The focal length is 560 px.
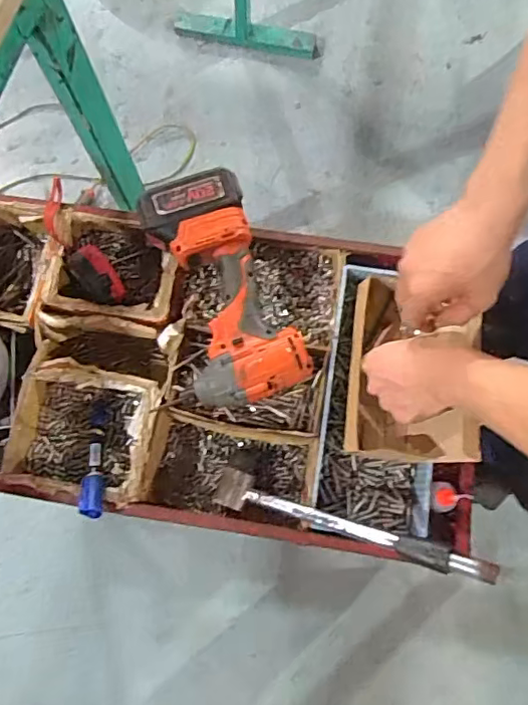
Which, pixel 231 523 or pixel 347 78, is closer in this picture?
pixel 231 523

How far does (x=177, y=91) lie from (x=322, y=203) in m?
0.514

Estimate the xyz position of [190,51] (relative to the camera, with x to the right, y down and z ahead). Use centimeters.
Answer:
(-20.4, -83.2, 150.5)

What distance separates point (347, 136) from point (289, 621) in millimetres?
1185

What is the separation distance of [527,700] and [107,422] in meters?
1.089

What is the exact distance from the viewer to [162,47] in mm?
1506

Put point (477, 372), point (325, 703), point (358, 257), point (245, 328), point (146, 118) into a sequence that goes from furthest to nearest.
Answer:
point (146, 118) > point (325, 703) > point (358, 257) > point (245, 328) > point (477, 372)

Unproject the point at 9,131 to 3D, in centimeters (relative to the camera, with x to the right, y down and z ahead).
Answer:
(-66.9, -58.5, 143.5)

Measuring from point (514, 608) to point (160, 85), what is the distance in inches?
60.19

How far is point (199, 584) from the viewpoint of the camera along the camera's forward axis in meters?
1.210

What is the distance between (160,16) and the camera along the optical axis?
60.03 inches

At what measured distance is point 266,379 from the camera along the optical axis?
22.92 inches

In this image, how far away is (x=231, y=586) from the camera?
1.215 m

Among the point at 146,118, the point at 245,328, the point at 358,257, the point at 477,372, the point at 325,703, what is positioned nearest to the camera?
the point at 477,372

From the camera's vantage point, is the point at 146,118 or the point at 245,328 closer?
the point at 245,328

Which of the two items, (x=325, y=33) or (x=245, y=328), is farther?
(x=325, y=33)

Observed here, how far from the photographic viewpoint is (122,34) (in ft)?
5.078

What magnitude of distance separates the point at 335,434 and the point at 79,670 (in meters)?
0.899

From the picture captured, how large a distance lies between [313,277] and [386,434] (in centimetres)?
20.7

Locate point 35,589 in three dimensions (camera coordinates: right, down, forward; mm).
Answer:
(-474, 487, 1169)

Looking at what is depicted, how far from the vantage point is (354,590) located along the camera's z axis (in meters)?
1.213

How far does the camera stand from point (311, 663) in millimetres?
1180

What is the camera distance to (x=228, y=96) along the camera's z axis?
1.490 metres
